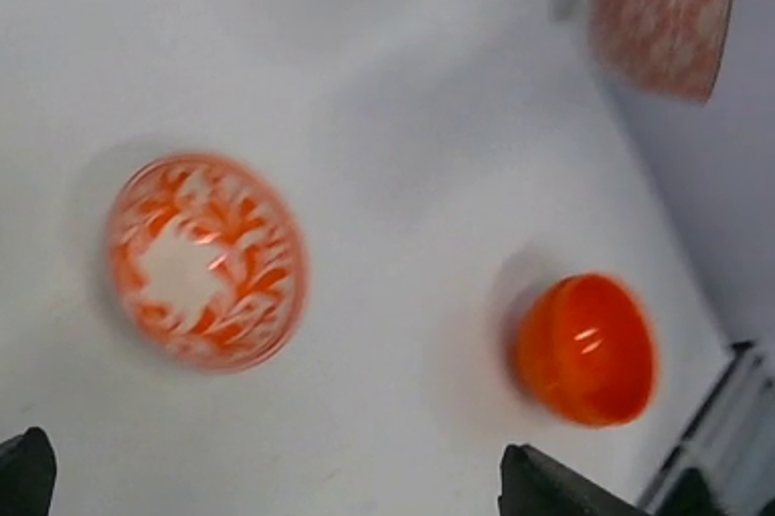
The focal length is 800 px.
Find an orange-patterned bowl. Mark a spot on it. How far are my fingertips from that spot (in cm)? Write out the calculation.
Where the fingertips would meet: at (273, 457), depth: about 14.9 cm
Orange-patterned bowl: at (207, 255), depth: about 45.1 cm
Forward = object depth - fingertip depth = 45.1 - 14.9 = 30.2 cm
Right of the fingertips: about -4.9 cm
Down from the fingertips: about -7.9 cm
Total distance = sqrt(forward^2 + right^2 + down^2) = sqrt(30.2^2 + (-4.9)^2 + (-7.9)^2) = 31.6 cm
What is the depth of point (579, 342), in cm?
60.4
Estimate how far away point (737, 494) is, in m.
0.77
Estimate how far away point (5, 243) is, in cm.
40.4
